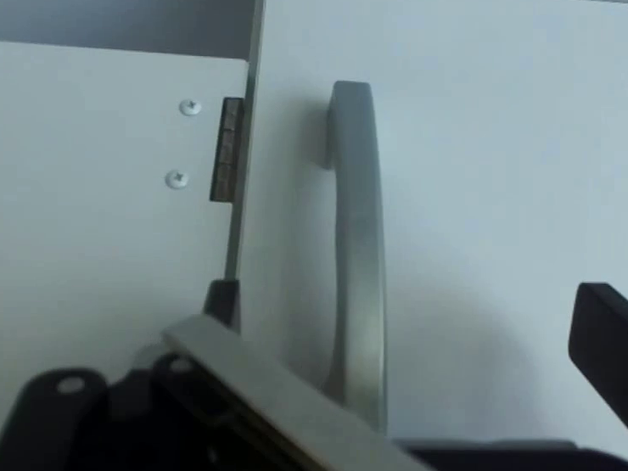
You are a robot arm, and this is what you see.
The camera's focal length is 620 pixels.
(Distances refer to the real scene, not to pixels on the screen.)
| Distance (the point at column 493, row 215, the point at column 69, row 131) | 0.15 m |
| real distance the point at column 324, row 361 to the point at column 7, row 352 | 0.09 m |
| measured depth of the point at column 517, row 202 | 0.21 m |
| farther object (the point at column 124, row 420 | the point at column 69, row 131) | the point at column 69, row 131 |
